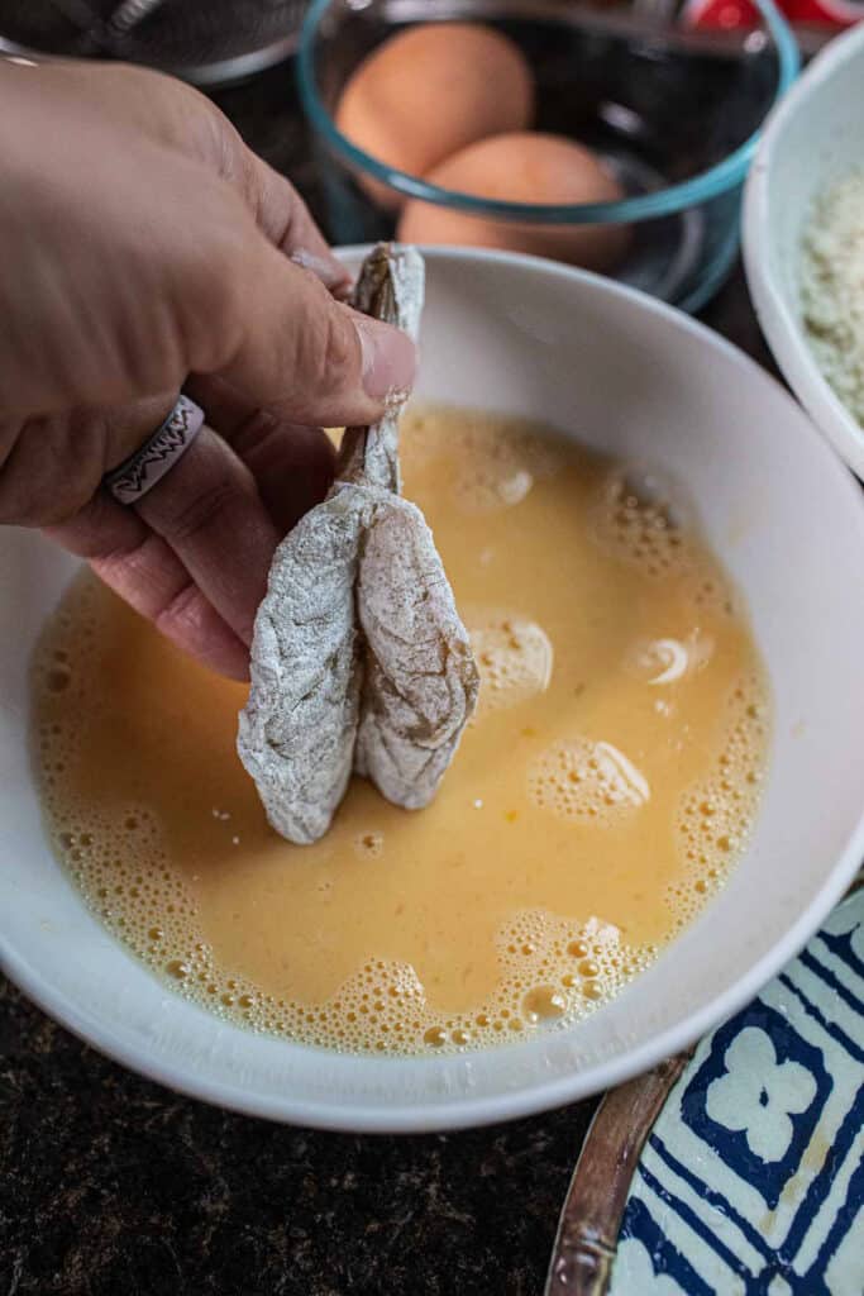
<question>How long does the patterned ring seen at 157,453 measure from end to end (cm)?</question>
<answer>2.3 cm.</answer>
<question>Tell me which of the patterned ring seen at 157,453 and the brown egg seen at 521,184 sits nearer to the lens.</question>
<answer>The patterned ring.</answer>
